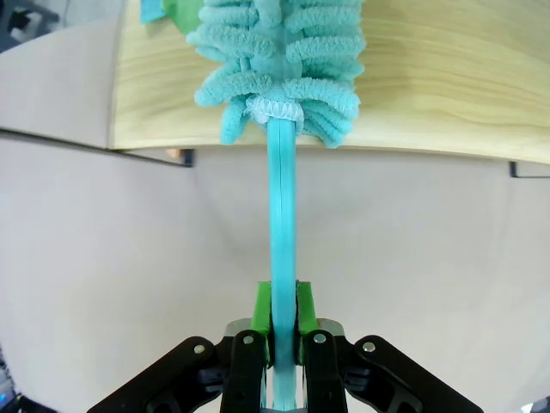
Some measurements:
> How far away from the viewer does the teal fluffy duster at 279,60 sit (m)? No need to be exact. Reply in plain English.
From the lens, the teal fluffy duster at 279,60 is about 0.12 m away.
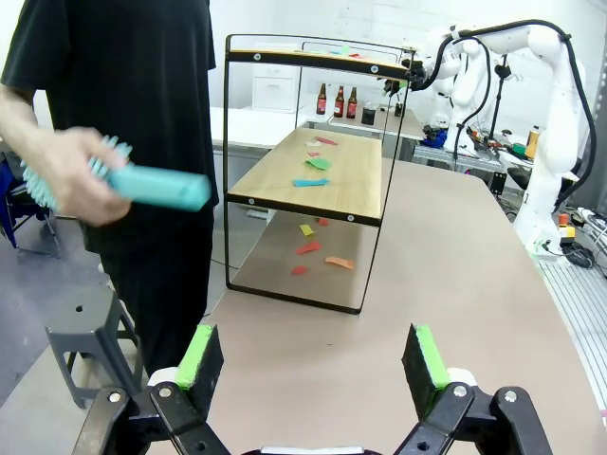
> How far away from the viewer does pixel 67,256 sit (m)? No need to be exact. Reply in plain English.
From the lens, pixel 67,256 is about 1.81 m away.
